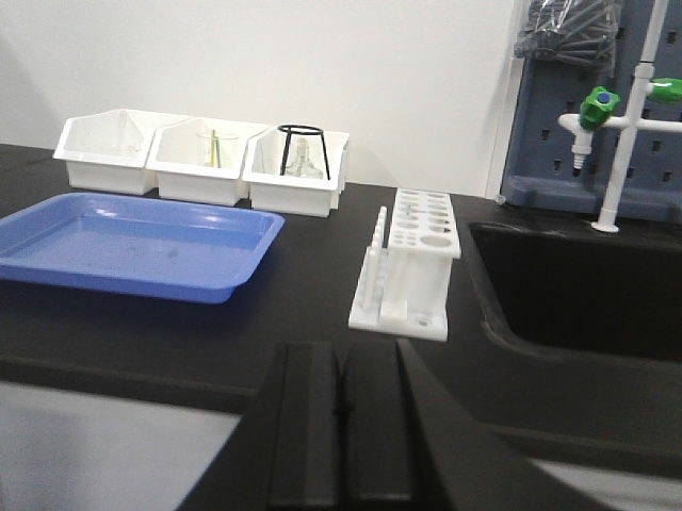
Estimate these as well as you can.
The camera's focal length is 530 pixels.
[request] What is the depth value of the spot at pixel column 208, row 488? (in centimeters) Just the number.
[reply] 7.1
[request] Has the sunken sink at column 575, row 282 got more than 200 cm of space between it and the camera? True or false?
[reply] false
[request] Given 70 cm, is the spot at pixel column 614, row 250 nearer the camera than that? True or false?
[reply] false
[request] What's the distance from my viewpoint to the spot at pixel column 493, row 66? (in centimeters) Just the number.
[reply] 102.4
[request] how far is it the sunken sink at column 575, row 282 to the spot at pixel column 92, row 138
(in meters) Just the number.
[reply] 0.889
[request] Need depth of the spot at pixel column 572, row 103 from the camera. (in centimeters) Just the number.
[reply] 100.6
